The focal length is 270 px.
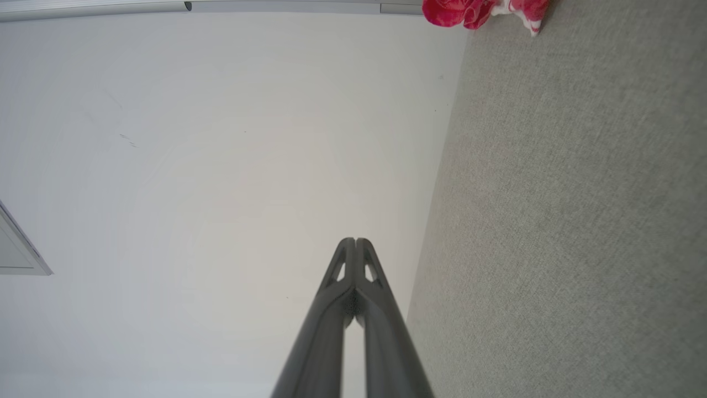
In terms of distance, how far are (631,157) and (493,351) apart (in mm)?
180

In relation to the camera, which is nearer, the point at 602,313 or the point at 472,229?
the point at 602,313

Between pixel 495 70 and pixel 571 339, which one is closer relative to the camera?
pixel 571 339

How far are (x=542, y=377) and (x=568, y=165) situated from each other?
133 mm

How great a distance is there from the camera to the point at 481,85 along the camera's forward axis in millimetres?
251

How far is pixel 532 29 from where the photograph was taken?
16.7 centimetres

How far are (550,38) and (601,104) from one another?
6.2cm

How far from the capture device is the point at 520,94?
7.52 inches

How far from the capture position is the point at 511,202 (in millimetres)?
201

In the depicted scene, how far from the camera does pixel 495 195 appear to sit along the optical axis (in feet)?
0.730

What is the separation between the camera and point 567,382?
0.148 meters

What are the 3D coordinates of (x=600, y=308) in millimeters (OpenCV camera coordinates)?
(123, 54, 129)

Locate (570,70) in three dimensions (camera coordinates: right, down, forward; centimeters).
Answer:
(12.3, -7.4, 14.7)

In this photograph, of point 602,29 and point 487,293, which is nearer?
point 602,29

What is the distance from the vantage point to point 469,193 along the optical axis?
0.271 metres

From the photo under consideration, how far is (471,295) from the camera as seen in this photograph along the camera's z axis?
0.259 meters

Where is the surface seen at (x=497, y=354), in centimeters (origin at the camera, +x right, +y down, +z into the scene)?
(11.8, 12.6, 21.6)

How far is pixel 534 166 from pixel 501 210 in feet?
0.158

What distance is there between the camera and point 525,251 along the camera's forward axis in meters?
0.185

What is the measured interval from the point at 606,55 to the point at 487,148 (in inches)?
4.45

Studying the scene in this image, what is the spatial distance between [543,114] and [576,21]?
0.052 meters
